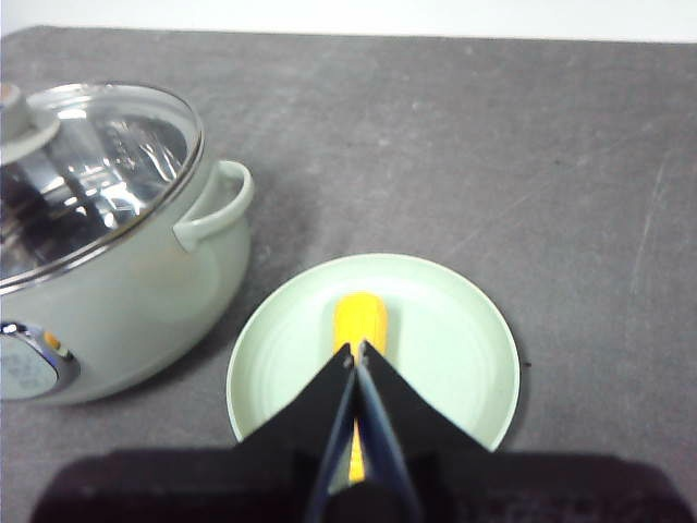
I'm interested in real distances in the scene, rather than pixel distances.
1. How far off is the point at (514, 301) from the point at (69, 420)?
0.348 m
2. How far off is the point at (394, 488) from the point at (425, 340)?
0.291 m
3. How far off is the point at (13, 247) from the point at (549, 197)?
0.469 m
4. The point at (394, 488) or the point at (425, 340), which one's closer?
the point at (394, 488)
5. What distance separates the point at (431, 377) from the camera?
0.348 m
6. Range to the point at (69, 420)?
0.362 m
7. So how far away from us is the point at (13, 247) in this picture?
0.404 m
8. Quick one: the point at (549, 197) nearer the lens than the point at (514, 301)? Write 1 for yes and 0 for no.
0
